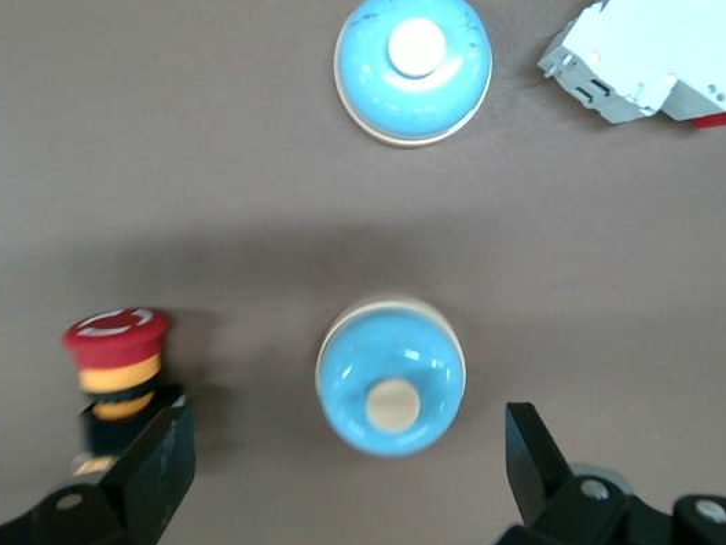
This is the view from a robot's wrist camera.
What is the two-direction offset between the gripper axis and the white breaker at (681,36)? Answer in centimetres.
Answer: 11.7 cm right; 12.2 cm up
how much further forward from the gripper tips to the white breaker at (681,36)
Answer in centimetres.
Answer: 3.8 cm
